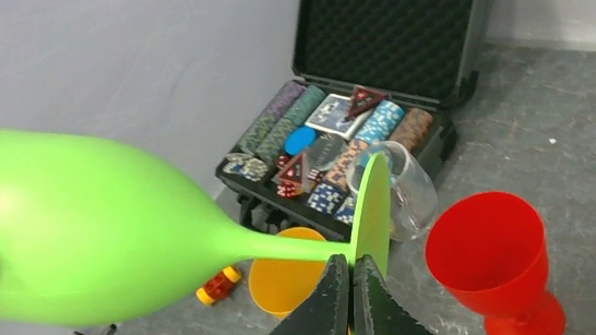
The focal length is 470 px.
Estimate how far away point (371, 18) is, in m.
0.673
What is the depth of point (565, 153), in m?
0.539
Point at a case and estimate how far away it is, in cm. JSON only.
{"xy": [393, 1], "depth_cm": 64.2}
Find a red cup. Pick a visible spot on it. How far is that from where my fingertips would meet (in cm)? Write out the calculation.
Where the fingertips would meet: at (352, 264), depth ≈ 15.0 cm
Red cup: at (487, 259), depth ≈ 39.5 cm
Forward = object depth - fingertip depth = 39.5 - 15.0 = 24.5 cm
Right of the fingertips ≈ 11.0 cm
Down from the fingertips ≈ 2.4 cm
Total distance = sqrt(forward^2 + right^2 + down^2) = sqrt(24.5^2 + 11.0^2 + 2.4^2) = 27.0 cm
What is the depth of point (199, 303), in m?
0.672
